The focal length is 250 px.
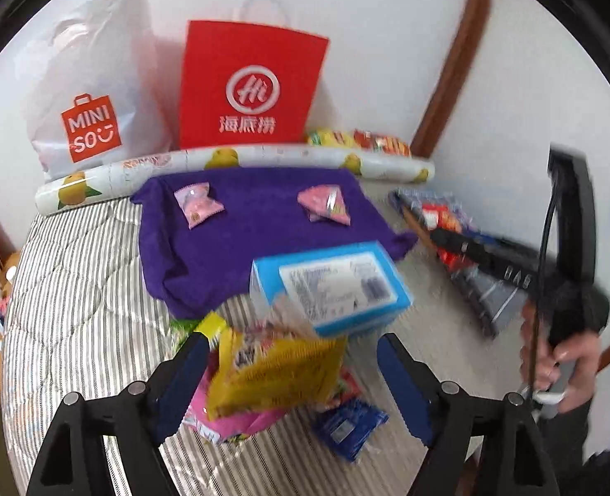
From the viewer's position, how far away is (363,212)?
16.36 inches

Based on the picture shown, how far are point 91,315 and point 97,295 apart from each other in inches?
1.06

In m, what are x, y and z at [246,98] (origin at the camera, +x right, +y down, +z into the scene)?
(-0.090, -0.244, 0.352)

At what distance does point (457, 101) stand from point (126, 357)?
94.9cm

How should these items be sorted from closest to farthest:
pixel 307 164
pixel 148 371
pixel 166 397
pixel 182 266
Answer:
pixel 166 397, pixel 148 371, pixel 182 266, pixel 307 164

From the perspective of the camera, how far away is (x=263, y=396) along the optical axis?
129 millimetres

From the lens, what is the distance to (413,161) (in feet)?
1.88

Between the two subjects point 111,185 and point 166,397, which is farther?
point 111,185

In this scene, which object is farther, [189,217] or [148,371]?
[189,217]

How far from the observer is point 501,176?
0.53m

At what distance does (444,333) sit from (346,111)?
1.805 feet

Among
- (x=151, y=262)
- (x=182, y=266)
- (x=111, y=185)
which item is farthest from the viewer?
(x=111, y=185)

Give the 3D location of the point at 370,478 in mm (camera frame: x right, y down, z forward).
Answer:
(69, 224, 167)

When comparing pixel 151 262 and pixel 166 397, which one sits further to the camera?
pixel 151 262

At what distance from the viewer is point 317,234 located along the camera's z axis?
0.38m

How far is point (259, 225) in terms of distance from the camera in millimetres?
356

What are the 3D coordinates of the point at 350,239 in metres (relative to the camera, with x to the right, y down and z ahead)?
(0.070, -0.014, 0.383)

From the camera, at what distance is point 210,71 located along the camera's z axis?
0.953 feet

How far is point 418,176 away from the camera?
0.59 meters

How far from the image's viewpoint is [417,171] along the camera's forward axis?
0.58m

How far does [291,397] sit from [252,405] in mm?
27

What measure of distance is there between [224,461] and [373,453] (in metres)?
0.15

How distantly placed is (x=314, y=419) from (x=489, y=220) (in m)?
0.70
